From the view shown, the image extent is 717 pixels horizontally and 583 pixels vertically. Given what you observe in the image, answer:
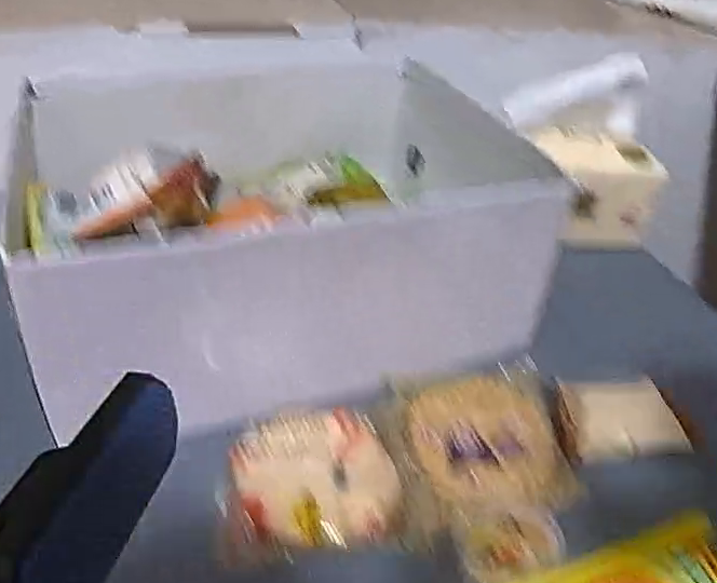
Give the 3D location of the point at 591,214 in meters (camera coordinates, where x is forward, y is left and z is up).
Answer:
(0.487, -0.179, 0.057)

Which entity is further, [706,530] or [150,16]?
[150,16]

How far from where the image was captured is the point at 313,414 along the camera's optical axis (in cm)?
33.2

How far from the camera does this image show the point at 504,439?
328 millimetres

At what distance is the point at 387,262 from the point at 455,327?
75 mm

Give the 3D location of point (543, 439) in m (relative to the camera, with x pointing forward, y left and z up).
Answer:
(0.330, -0.093, -0.079)

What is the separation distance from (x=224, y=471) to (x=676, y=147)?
2.166ft

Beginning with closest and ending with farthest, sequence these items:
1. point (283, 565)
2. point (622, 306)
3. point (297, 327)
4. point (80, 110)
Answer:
point (283, 565) < point (297, 327) < point (80, 110) < point (622, 306)

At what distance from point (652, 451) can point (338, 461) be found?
18.0 centimetres

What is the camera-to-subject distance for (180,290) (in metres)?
0.28

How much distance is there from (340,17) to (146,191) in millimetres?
278

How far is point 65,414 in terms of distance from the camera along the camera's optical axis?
0.960 ft

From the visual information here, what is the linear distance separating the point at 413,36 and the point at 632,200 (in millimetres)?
230

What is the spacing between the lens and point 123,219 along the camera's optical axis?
323 mm

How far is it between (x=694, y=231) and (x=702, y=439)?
57.9 cm

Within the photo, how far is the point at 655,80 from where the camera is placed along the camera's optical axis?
650 millimetres

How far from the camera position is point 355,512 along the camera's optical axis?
290 mm

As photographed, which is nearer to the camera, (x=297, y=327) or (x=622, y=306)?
(x=297, y=327)

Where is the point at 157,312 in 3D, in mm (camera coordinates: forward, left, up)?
(277, 86, -11)

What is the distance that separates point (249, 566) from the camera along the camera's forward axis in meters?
0.28

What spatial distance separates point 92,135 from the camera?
1.376 feet

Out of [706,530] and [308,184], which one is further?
[308,184]

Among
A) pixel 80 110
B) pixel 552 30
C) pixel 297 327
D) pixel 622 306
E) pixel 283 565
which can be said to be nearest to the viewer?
pixel 283 565
